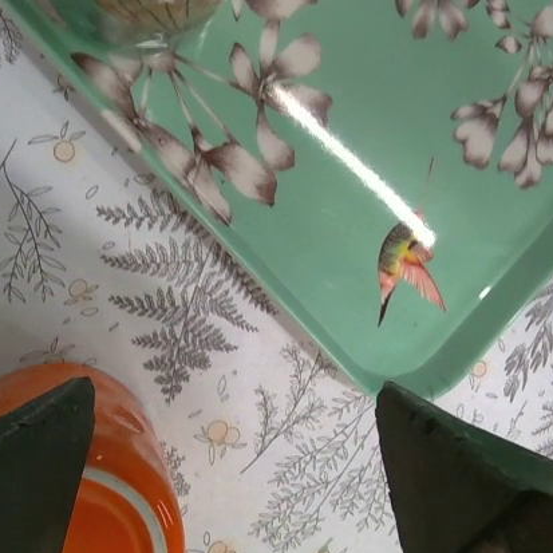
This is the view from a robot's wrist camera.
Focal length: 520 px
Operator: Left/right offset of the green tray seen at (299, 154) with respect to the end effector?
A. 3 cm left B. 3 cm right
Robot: B.
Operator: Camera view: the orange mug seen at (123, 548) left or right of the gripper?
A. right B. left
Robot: B.
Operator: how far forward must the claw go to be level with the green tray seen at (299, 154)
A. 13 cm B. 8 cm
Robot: A.
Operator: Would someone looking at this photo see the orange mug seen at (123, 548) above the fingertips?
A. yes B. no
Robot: B.
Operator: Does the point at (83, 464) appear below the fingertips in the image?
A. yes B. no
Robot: A.
